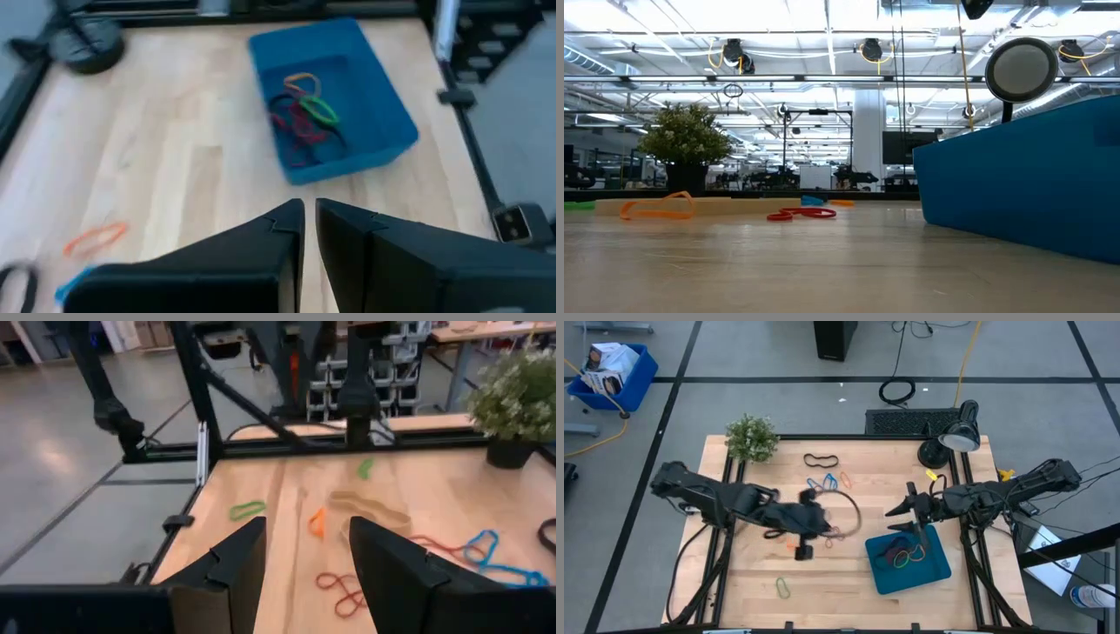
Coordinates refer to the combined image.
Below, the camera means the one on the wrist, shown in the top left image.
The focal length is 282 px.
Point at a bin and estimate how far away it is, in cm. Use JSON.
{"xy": [368, 83], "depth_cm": 47.4}
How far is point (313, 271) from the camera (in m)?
0.350
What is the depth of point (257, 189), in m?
0.403
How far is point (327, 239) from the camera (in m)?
0.093
